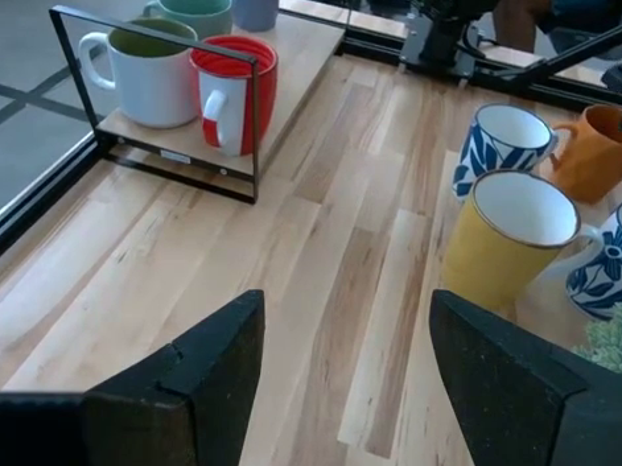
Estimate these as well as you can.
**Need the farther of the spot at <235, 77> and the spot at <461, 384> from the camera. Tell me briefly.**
The farther one is the spot at <235, 77>.

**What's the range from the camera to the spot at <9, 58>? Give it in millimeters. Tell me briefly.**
2172 mm, roughly.

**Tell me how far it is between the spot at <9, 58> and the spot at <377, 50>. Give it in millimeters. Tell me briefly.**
Just about 2250 mm.

